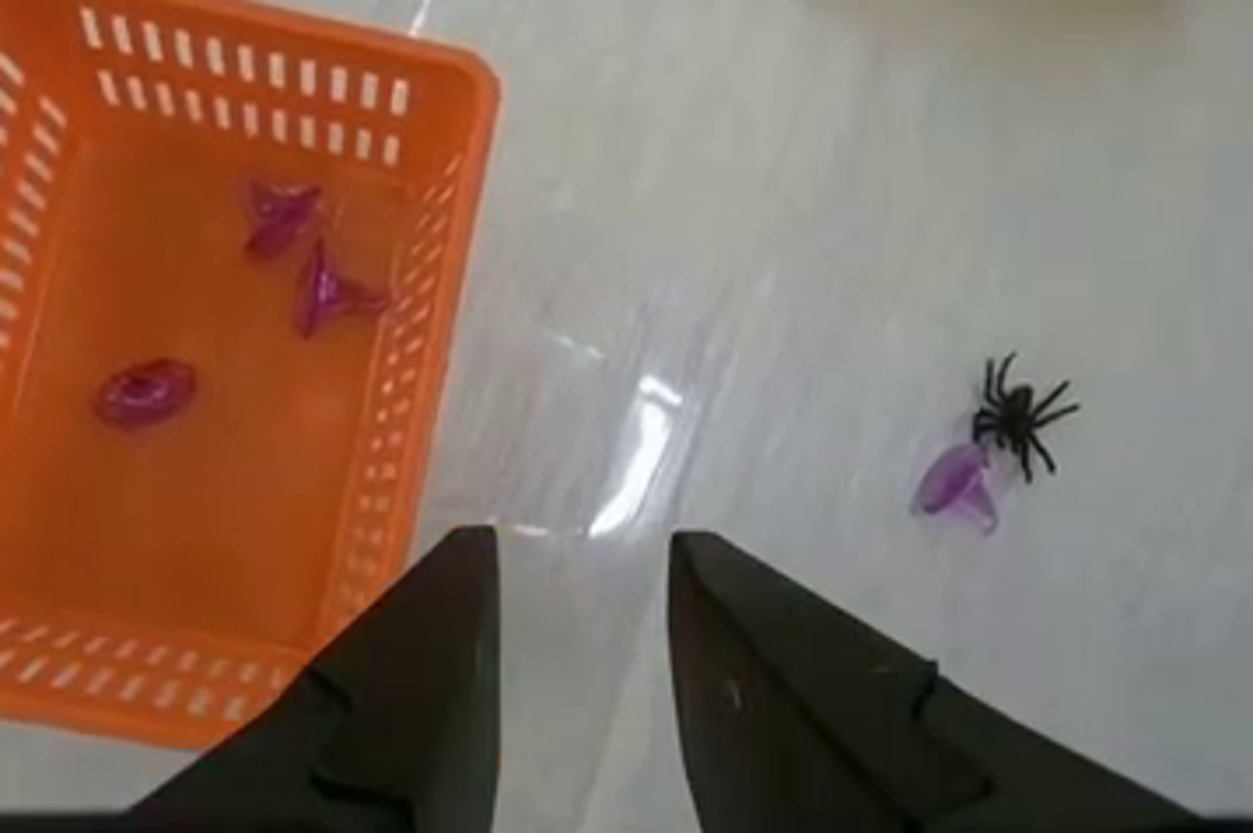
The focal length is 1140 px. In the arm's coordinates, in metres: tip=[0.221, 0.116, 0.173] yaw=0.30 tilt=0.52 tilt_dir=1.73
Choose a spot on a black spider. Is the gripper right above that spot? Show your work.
Black spider: pixel (1016, 418)
Spot straight below the gripper: (470, 575)
Error right in the picture ≈ 0.149 m
Error up in the picture ≈ 0.042 m
Picture right, in the arm's axes = (cos(yaw), sin(yaw)) = (cos(0.30), sin(0.30)) = (0.955, 0.296)
Picture up, in the arm's axes = (-sin(yaw), cos(yaw)) = (-0.296, 0.955)
Move = error right × picture right + error up × picture up = 0.149 × (0.955, 0.296) + 0.042 × (-0.296, 0.955) = (0.130, 0.084) m
Goal = tip + move = (0.221, 0.116) + (0.130, 0.084) = (0.351, 0.200) m
Length of the move = √(0.130² + 0.084²) = 0.155 m
Lined up (within 0.02 m)? 0.155 ≥ 0.02, so no
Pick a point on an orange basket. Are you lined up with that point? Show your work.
Orange basket: pixel (75, 575)
Spot straight below the gripper: (470, 575)
Error right in the picture ≈ -0.096 m
Error up in the picture ≈ 0.000 m
Picture right, in the arm's axes = (cos(yaw), sin(yaw)) = (cos(0.30), sin(0.30)) = (0.955, 0.296)
Picture up, in the arm's axes = (-sin(yaw), cos(yaw)) = (-0.296, 0.955)
Move = error right × picture right + error up × picture up = -0.096 × (0.955, 0.296) + 0.000 × (-0.296, 0.955) = (-0.092, -0.028) m
Goal = tip + move = (0.221, 0.116) + (-0.092, -0.028) = (0.129, 0.088) m
Length of the move = √((-0.092)² + (-0.028)²) = 0.096 m
Lined up (within 0.02 m)? 0.096 ≥ 0.02, so no
